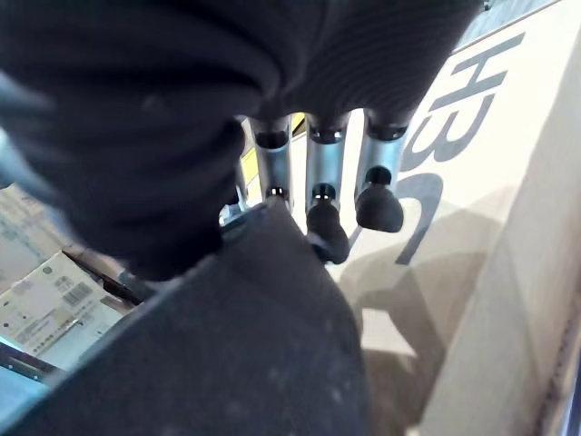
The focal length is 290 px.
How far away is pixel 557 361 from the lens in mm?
91

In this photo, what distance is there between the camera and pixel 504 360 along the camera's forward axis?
8.4cm

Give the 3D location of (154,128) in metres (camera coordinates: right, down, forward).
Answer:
(-0.021, -0.018, 0.049)

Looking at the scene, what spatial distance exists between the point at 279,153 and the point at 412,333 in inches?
3.23

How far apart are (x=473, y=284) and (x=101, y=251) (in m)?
0.097

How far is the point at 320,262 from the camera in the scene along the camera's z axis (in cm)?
9.6

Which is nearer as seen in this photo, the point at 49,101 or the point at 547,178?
the point at 49,101

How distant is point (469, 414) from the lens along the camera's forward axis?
0.076 meters

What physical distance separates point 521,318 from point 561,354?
0.021 m

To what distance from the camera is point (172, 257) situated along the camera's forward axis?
67 millimetres

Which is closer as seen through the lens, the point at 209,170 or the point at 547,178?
the point at 209,170

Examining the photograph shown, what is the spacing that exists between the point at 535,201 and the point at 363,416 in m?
0.089

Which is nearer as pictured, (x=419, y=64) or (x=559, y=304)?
(x=419, y=64)

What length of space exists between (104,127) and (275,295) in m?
0.051

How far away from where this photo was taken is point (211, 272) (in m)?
0.066

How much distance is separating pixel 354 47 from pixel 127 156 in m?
0.054

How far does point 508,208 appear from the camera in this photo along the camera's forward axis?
0.307 ft

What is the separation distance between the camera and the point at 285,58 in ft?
0.200

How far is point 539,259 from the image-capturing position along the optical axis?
0.309ft

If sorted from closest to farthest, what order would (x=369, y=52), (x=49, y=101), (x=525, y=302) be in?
(x=49, y=101) < (x=369, y=52) < (x=525, y=302)

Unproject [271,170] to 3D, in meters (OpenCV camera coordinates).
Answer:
(-0.002, -0.027, 0.125)

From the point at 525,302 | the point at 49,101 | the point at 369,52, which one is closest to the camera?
the point at 49,101

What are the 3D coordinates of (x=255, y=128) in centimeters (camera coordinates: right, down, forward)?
(-0.8, -3.9, 10.8)
